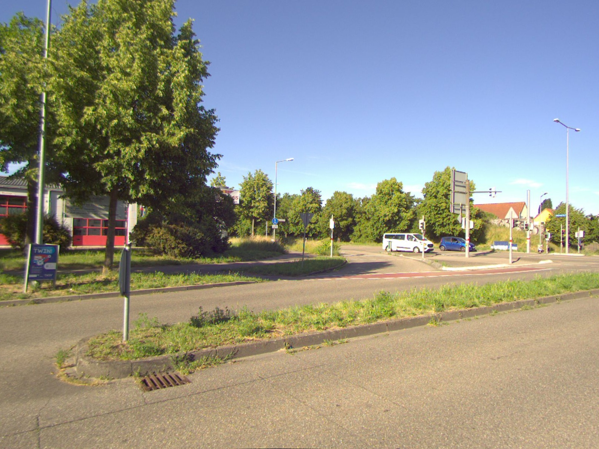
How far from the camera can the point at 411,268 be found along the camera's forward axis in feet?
61.9

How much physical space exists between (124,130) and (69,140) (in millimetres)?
2027

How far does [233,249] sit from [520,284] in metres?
18.5

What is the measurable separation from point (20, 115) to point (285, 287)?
27.6ft

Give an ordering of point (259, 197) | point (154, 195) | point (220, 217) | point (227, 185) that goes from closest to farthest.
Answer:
point (154, 195) < point (220, 217) < point (259, 197) < point (227, 185)

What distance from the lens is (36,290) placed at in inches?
341

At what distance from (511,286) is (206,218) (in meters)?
16.6

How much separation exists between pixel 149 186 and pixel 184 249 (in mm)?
9427

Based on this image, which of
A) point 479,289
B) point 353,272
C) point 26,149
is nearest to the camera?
point 479,289

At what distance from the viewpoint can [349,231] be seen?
258 feet

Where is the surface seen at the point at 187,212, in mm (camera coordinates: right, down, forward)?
(-6600, -670, 21360)

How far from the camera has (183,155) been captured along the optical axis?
10872 millimetres

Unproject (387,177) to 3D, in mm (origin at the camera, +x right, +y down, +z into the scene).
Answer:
(16206, -8357, 69594)

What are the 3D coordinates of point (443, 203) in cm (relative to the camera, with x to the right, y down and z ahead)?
(2225, -311, 5861)

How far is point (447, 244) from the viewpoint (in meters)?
42.0

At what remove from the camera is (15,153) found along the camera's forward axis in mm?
9618

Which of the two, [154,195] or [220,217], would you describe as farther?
[220,217]

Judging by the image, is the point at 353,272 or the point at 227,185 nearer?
the point at 353,272

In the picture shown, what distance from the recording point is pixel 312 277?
14133 millimetres

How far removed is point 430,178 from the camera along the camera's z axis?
62.5m

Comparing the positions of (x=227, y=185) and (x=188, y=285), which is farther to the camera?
(x=227, y=185)

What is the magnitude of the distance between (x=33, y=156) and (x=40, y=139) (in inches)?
22.4

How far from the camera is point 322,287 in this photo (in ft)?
36.7
